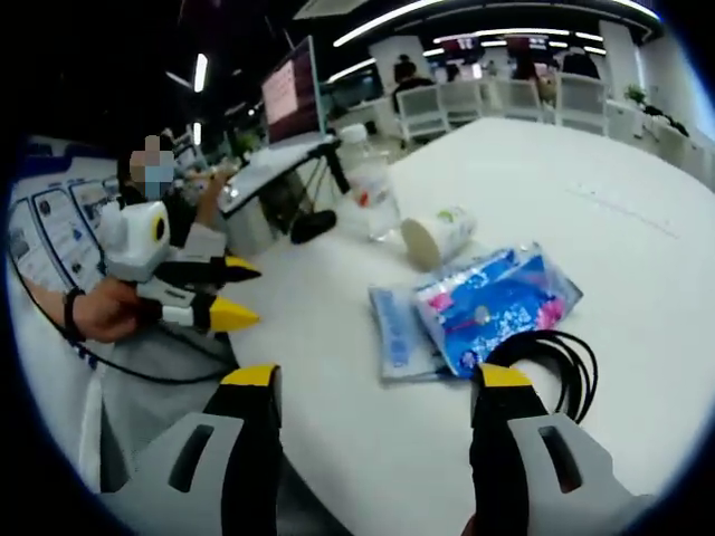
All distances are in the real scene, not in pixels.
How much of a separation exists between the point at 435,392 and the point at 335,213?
36.4 centimetres

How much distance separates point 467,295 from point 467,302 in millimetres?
12

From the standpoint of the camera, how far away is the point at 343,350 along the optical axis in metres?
0.24

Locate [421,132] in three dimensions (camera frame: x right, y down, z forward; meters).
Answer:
(0.546, -1.312, 2.082)

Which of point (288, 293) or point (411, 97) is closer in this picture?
point (288, 293)

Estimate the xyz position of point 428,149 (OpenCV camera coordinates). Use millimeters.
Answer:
(186, -347, 648)

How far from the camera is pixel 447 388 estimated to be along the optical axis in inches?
7.05

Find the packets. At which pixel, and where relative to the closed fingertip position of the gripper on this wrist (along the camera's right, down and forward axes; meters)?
(493, 314), offset (0.104, -0.008, 0.064)

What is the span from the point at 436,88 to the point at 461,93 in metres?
0.70

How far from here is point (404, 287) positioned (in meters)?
0.26

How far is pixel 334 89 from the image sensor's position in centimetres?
343.6

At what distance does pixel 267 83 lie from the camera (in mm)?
504

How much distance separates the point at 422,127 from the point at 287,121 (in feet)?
6.55

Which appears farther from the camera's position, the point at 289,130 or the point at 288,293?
the point at 289,130

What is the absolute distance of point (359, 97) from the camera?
3.50m

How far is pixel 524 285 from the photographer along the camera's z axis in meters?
0.19

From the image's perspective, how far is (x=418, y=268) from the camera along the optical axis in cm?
30.1
